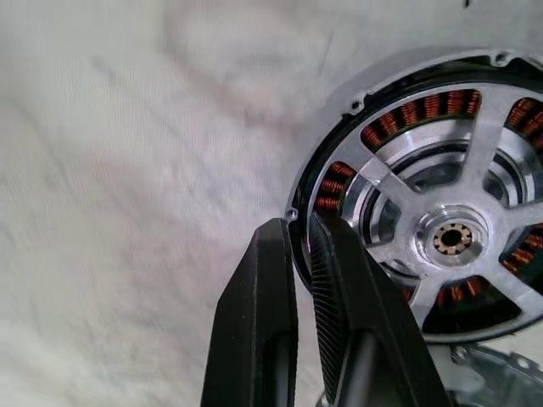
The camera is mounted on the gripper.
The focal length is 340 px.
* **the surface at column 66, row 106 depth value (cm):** 12.2
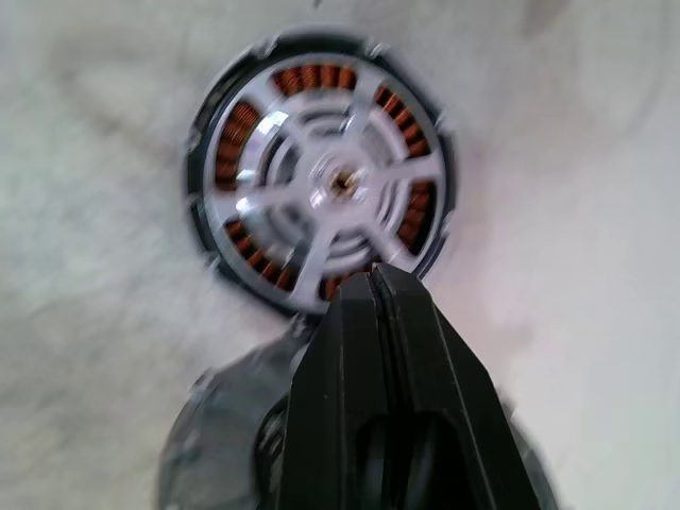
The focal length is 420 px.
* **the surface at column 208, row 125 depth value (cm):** 12.7
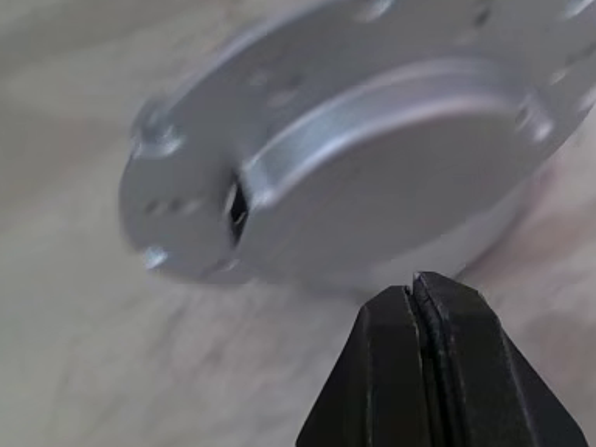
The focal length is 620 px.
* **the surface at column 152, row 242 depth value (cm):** 11.9
